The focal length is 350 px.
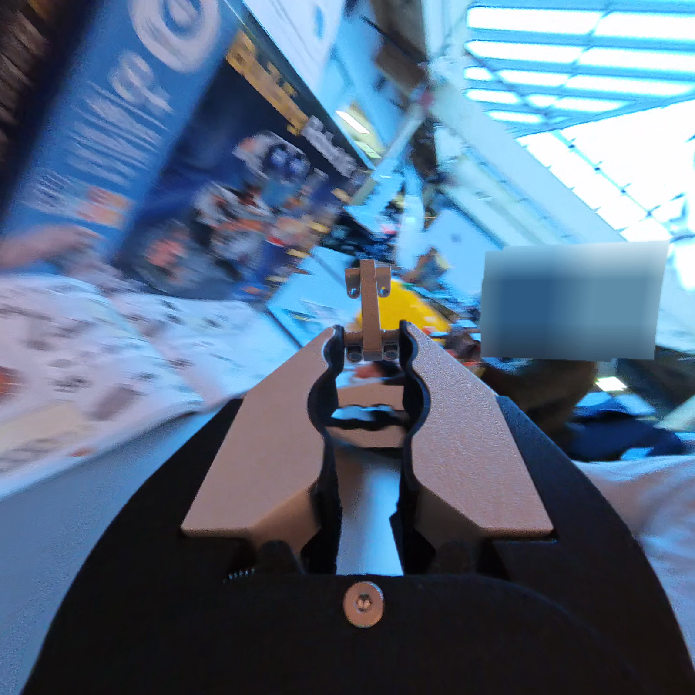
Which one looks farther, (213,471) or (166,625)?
(213,471)

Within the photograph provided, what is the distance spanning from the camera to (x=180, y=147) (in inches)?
9.70

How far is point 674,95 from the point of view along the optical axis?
4.776 meters

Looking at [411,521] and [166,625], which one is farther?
[411,521]

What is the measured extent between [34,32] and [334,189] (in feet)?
0.912

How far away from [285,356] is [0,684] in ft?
1.048

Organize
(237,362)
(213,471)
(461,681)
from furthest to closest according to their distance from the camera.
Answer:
(237,362), (213,471), (461,681)

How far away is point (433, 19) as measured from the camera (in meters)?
4.851

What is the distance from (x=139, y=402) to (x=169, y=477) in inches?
6.22

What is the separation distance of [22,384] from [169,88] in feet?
0.589

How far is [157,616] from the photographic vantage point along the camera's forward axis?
53 millimetres

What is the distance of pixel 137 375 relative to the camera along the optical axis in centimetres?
22.4

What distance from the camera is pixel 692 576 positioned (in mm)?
272

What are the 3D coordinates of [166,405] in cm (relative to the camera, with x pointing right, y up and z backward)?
(-10.8, -3.6, -22.1)

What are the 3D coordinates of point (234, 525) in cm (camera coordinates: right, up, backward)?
(-2.0, -3.3, -6.5)

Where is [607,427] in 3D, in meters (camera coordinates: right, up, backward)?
(0.977, -0.303, -1.227)

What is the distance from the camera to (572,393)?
3.618 feet

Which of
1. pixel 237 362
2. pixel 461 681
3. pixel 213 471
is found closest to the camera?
pixel 461 681

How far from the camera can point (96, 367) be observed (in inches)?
8.38

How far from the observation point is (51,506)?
16.3cm

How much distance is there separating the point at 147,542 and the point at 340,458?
0.280 meters

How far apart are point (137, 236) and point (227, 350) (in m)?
0.116
